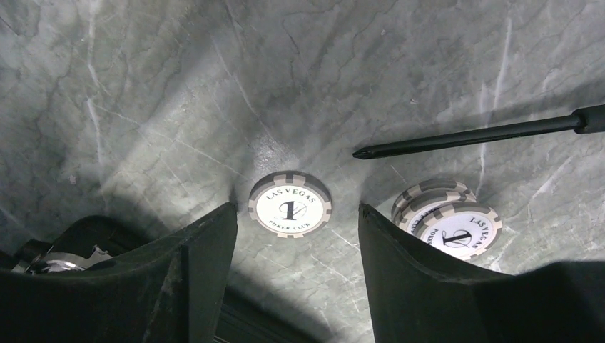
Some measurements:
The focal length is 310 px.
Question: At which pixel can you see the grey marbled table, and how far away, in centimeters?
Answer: column 178, row 86, 11.4 centimetres

